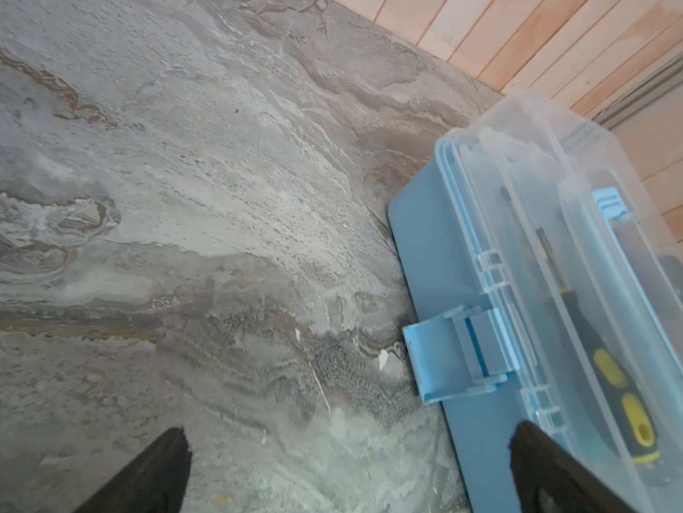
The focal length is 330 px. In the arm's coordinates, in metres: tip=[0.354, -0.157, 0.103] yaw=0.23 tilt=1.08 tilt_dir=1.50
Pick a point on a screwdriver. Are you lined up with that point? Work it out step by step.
Screwdriver: pixel (621, 391)
Spot straight below the gripper: (255, 455)
Gap right in the image ≈ 0.157 m
Gap up in the image ≈ 0.025 m
Image right, in the arm's axes = (cos(yaw), sin(yaw)) = (cos(0.23), sin(0.23)) = (0.974, 0.228)
Image up, in the arm's axes = (-sin(yaw), cos(yaw)) = (-0.228, 0.974)
Move = gap right × image right + gap up × image up = 0.157 × (0.974, 0.228) + 0.025 × (-0.228, 0.974) = (0.147, 0.060) m
Goal = tip + move = (0.354, -0.157) + (0.147, 0.060) = (0.501, -0.097) m
Distance to move = √(0.147² + 0.060²) = 0.159 m
Lined up (within 0.02 m)? 0.159 ≥ 0.02, so no
